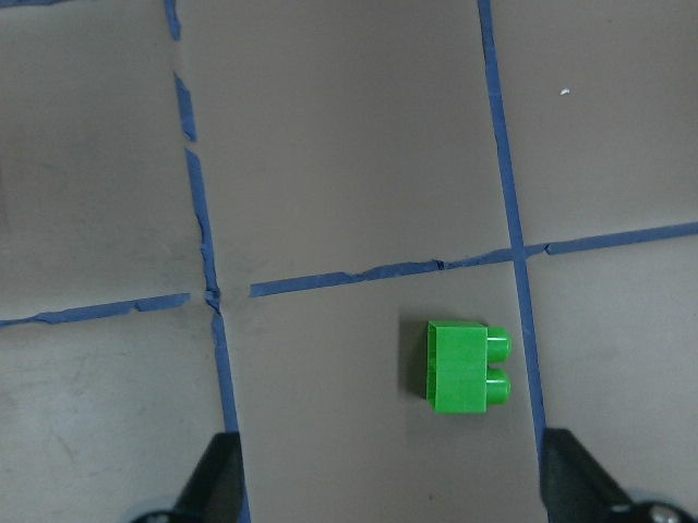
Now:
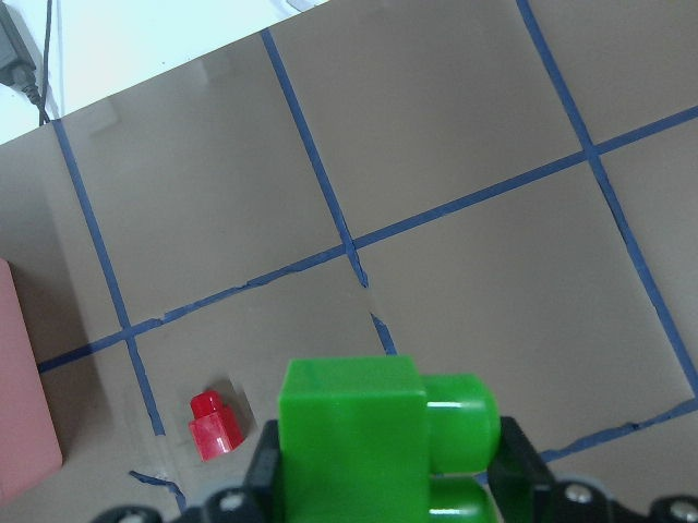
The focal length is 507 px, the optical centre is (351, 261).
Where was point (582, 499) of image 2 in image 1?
on the gripper
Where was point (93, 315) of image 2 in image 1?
out of view
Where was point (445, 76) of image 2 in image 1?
out of view
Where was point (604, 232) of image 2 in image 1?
[465, 44]
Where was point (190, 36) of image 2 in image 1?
out of view
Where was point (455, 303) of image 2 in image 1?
[277, 83]
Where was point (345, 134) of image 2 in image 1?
out of view
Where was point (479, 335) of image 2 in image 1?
[296, 127]
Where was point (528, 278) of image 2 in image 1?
[368, 75]
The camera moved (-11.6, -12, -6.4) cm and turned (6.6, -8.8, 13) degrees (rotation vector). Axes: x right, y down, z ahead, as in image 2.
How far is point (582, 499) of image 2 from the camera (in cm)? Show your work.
Match in image 1: it moves with the camera, so can't triangulate
Depth: about 10.6 cm
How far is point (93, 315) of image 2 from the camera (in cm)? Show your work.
Match in image 1: out of view, so can't triangulate
Depth: about 51.1 cm
